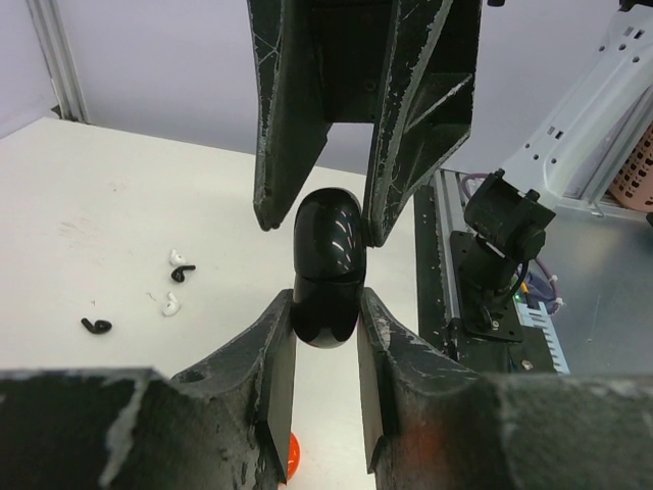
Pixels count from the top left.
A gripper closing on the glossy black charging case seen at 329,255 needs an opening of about 0.023 m.
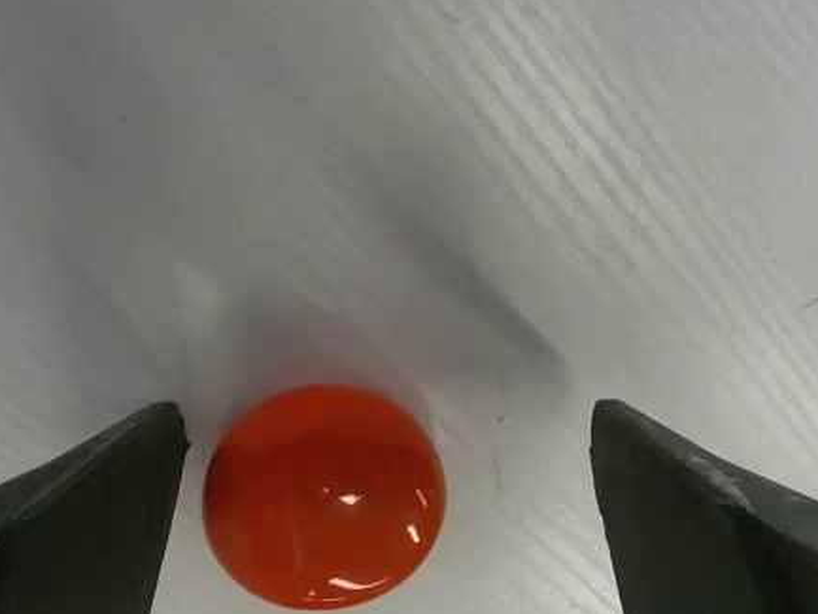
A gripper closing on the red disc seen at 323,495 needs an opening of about 0.048 m.
